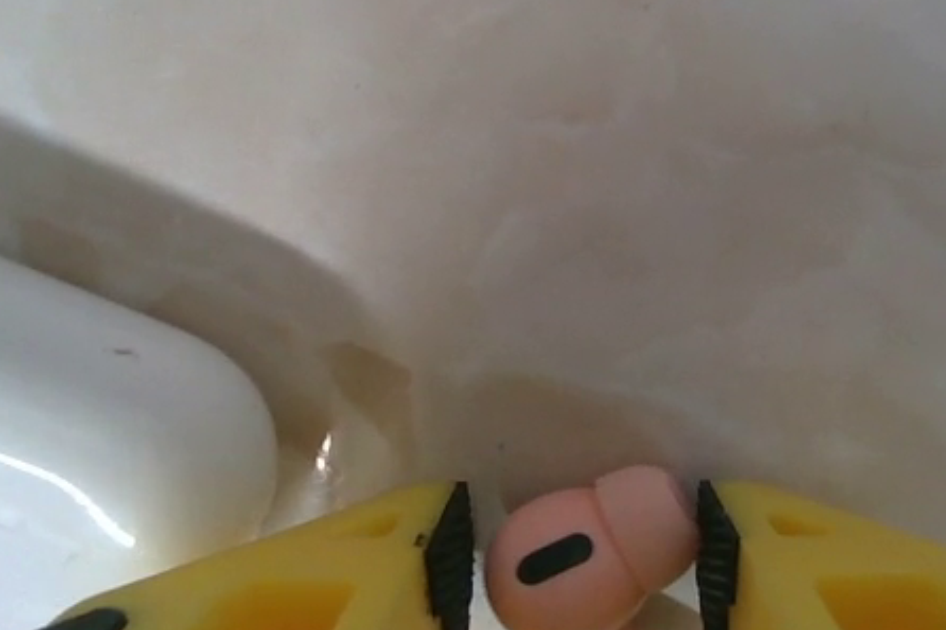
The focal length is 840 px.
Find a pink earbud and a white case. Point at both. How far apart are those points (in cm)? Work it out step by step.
Pink earbud: pixel (586, 550), depth ≈ 8.6 cm
White case: pixel (51, 423), depth ≈ 7.3 cm
Difference in the image plane ≈ 5.0 cm
Depth difference = 8.6 − 7.3 = 1.3 cm
Distance = √(difference in the image plane² + depth difference²) = √(5.0² + 1.3²) = 5.2 cm
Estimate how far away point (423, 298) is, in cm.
8.9
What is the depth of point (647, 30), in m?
0.082
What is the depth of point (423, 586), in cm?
7.1
